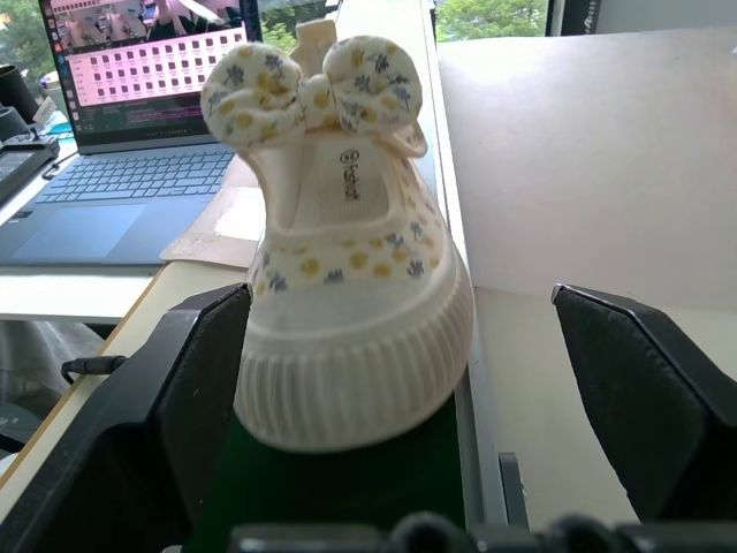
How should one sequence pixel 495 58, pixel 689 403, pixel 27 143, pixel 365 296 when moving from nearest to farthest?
pixel 689 403
pixel 365 296
pixel 495 58
pixel 27 143

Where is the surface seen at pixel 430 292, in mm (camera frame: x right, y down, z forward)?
(18, 3, 128)

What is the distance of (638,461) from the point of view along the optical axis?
0.07 m

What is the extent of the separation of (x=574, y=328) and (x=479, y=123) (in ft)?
0.97

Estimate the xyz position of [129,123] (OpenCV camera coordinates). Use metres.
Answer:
(-0.309, -0.203, 0.581)

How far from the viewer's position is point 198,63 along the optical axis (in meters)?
0.54

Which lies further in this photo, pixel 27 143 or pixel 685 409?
pixel 27 143

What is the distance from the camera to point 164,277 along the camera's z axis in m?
0.28

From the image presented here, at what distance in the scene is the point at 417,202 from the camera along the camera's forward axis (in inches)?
5.74

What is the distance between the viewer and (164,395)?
61mm

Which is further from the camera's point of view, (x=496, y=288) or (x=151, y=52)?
(x=151, y=52)

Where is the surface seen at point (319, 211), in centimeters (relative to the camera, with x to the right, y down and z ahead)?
(-1.5, -2.1, 13.9)

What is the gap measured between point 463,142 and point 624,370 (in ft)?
0.96

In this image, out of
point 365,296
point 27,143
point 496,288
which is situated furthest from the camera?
point 27,143

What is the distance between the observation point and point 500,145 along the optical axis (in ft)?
1.07

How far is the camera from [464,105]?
1.266 feet

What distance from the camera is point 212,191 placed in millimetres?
457

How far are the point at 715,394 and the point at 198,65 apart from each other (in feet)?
1.98

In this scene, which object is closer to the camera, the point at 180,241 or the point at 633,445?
the point at 633,445

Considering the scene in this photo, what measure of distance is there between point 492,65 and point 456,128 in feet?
0.39

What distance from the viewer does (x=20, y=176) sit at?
578mm

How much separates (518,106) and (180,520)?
0.37 m

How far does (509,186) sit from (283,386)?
22.0 centimetres
